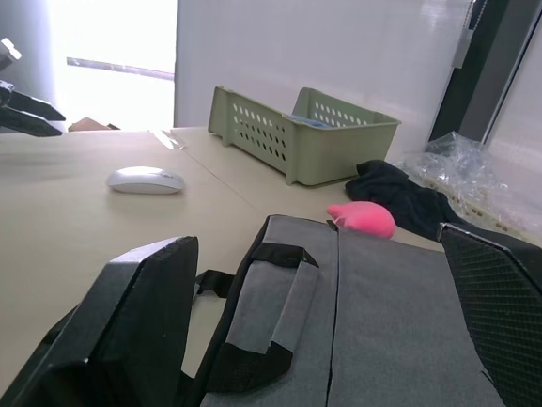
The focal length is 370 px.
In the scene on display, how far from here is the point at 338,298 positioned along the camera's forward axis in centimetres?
32.2

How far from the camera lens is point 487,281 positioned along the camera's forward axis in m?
0.08

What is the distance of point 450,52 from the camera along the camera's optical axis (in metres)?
0.84

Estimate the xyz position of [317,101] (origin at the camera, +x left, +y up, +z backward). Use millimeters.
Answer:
(-122, 261, -946)

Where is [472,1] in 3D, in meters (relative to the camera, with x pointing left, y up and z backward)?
(-0.431, 0.431, -0.771)

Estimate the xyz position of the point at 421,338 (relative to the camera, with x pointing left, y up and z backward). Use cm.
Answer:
(-12.5, -11.2, -30.0)

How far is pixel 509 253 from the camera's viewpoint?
0.07 meters

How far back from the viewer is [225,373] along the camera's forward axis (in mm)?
240

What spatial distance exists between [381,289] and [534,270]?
0.29 metres

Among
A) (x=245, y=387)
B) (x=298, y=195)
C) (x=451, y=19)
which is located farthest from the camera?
(x=451, y=19)

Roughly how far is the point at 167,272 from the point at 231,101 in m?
0.72

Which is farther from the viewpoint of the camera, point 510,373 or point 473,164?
point 473,164

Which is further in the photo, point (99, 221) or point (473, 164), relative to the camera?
point (473, 164)

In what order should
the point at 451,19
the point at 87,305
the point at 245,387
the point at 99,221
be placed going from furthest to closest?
the point at 451,19 → the point at 99,221 → the point at 245,387 → the point at 87,305

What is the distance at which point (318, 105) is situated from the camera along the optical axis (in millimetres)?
942

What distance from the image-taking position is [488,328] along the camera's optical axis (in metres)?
0.08

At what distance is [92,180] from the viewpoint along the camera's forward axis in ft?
1.84

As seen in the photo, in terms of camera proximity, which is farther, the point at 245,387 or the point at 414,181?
the point at 414,181

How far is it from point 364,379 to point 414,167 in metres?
0.56

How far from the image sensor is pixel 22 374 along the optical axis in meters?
0.06

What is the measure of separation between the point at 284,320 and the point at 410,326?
111mm

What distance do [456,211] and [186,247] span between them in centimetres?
59.1

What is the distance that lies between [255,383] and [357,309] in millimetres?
118
